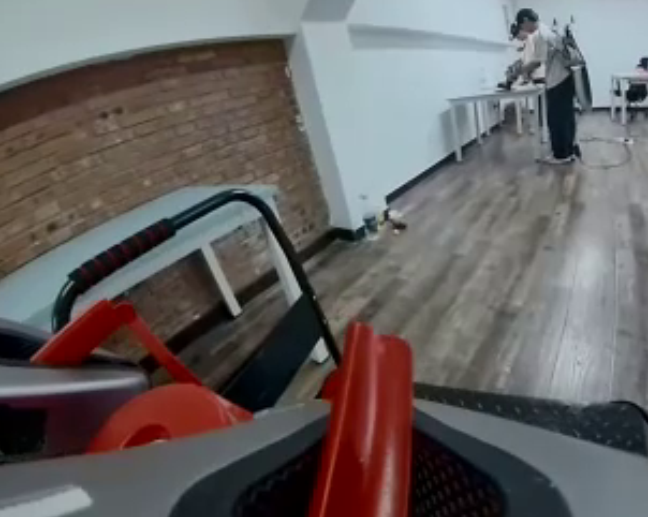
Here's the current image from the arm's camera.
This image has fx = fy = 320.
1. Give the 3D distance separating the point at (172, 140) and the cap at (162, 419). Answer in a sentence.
My estimate is 1.61 m.
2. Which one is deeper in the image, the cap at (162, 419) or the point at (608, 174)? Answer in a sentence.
It's the point at (608, 174).
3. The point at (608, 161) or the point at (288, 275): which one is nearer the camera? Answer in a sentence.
The point at (288, 275) is in front.
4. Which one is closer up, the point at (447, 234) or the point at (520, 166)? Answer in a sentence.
It's the point at (447, 234).
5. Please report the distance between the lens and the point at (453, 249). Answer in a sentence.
Its depth is about 1.74 m.
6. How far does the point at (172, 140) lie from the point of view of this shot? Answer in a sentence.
I'd say 1.46 m.
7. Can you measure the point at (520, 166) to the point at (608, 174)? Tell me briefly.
Straight line: 0.85 m.
